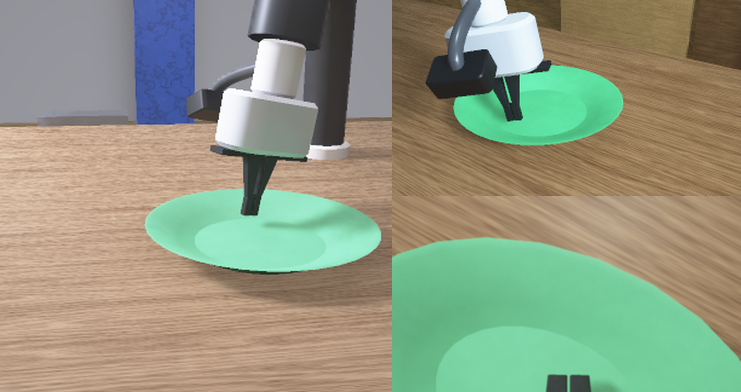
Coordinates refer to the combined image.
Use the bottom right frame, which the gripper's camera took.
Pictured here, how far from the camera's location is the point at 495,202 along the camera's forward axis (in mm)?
101

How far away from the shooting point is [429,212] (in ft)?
0.355

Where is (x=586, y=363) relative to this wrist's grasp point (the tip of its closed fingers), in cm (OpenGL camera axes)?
(0.9, 0.5, -0.6)

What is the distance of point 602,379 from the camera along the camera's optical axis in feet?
0.401

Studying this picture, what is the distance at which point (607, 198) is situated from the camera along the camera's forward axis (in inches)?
3.62

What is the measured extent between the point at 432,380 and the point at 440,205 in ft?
0.328

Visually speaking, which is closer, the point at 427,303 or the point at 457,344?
the point at 427,303

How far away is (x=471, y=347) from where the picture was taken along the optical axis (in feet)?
0.430

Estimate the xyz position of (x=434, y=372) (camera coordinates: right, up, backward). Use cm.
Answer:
(-7.5, -4.5, -14.4)

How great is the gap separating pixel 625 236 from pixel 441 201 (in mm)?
77

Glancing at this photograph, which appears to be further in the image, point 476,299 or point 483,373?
point 483,373

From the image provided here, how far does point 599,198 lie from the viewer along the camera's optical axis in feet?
0.304

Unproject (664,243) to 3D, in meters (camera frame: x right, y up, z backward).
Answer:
(0.036, 0.019, -0.094)

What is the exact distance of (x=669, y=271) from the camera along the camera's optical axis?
98mm

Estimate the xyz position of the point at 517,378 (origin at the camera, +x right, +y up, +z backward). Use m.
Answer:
(-0.026, -0.044, -0.133)

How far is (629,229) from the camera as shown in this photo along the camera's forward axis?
0.095 m

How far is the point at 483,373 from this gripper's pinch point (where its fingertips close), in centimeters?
5.2

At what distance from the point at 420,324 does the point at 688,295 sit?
0.397 ft

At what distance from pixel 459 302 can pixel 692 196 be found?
100mm

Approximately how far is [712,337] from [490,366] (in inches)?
4.12

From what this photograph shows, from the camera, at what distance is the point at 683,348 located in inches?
3.55

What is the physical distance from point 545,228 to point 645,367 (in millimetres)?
72
